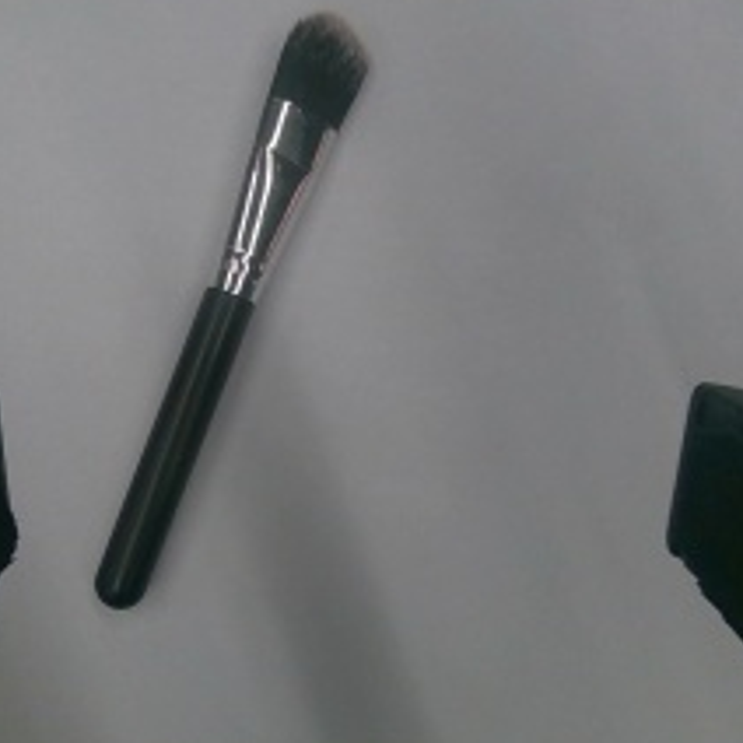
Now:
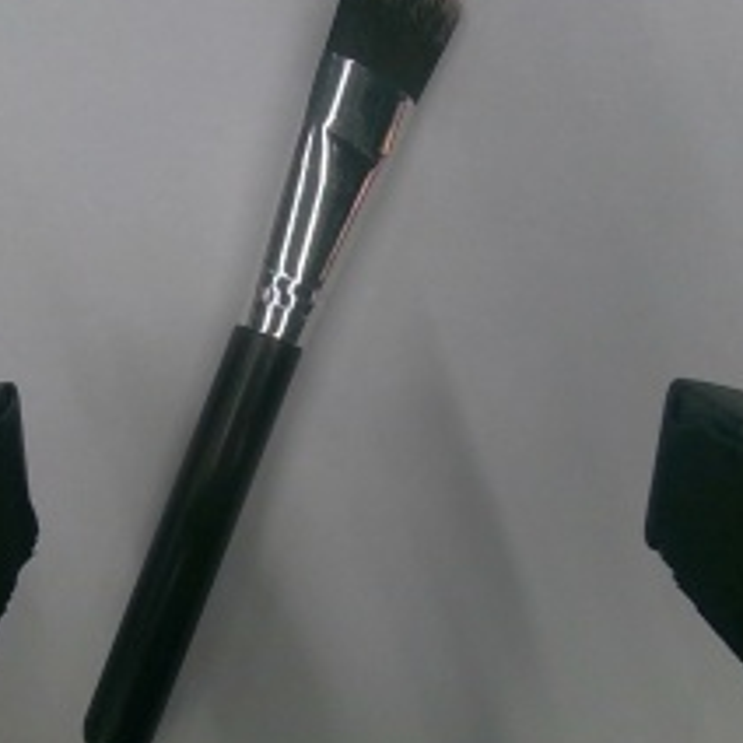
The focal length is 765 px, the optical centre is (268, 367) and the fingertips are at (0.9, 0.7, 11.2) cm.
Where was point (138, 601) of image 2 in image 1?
[138, 476]
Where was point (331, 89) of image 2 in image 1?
[273, 122]
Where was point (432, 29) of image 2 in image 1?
[346, 79]
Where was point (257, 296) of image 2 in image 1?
[221, 266]
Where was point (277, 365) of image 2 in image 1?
[234, 317]
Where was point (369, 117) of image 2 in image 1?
[302, 142]
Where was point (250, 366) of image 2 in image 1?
[215, 315]
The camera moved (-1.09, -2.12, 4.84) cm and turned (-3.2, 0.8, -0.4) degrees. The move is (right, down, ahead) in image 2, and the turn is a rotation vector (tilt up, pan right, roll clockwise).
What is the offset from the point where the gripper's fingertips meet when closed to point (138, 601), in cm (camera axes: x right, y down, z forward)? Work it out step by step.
Same point in image 1: (138, 476)
Lens distortion: small
With the camera's turn undone = (138, 476) rotated by (3.2, -0.8, 0.4) degrees = (127, 432)
Parallax in y = 432 - 601 = -169 px
Pixels from centre = 432 - 367 = 65 px
Depth = (focal length * move down - pixels from centre * move ahead) / parallax = (765 * (-2.12) - 65 * 4.84) / (-169) = (-1621.8 - 314.6) / (-169) = -1936.4 / (-169) = 11.5 cm
Right of the camera = (x - centre x) * depth / focal length = (138 - 268) * 11.5 / 765 = -2.0 cm
Down from the camera = (y - centre y) * depth / focal length = (601 - 367) * 11.5 / 765 = 3.5 cm
From the fingertips = (right, down, depth) - fingertips = (-2.0, 3.5, 11.5) - (0.9, 0.7, 11.2) = (-2.9, 2.8, 0.3) cm
Between the fingers? no
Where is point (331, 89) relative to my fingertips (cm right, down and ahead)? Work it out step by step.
Same point in image 1: (273, 122)
Lens distortion: small
With the camera's turn undone = (273, 122) rotated by (3.2, -0.8, 0.4) degrees = (264, 74)
Parallax in x = 264 - 331 = -67 px
Pixels from centre = 264 - 268 = -4 px
Depth = (focal length * move right - pixels from centre * move ahead) / parallax = (765 * (-1.09) - (-4) * 4.84) / (-67) = (-833.85 - (-19.36)) / (-67) = -814.49 / (-67) = 12.2 cm
Right of the camera = (x - centre x) * depth / focal length = (331 - 268) * 12.2 / 765 = 1.0 cm
Down from the camera = (y - centre y) * depth / focal length = (89 - 367) * 12.2 / 765 = -4.4 cm
From the fingertips = (right, down, depth) - fingertips = (1.0, -4.4, 12.2) - (0.9, 0.7, 11.2) = (0.1, -5.1, 1.0) cm
Between the fingers? no
